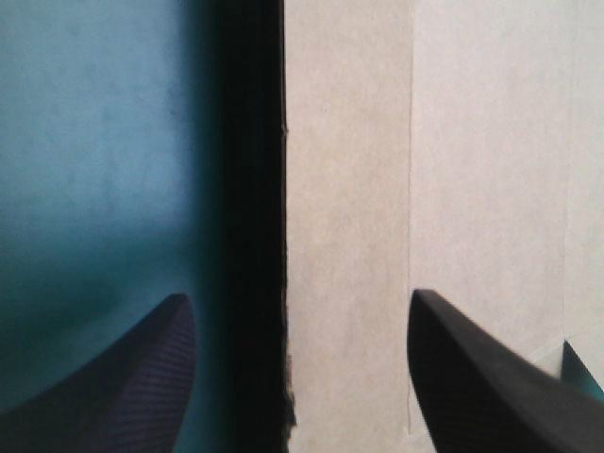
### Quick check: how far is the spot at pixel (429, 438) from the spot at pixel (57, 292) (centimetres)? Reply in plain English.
The actual distance between the spot at pixel (429, 438) and the spot at pixel (57, 292) is close to 20.8 centimetres.

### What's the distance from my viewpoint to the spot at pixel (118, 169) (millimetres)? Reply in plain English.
The spot at pixel (118, 169) has a depth from the camera of 144 millimetres.

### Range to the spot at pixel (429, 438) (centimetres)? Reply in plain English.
From where the picture was taken, the spot at pixel (429, 438) is about 25.2 centimetres away.

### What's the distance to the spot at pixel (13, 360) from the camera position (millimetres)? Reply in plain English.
The spot at pixel (13, 360) appears at a camera distance of 130 millimetres.

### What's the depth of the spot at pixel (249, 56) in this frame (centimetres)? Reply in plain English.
The distance from the camera to the spot at pixel (249, 56) is 17.0 centimetres.

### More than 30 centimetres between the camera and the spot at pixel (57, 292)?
No

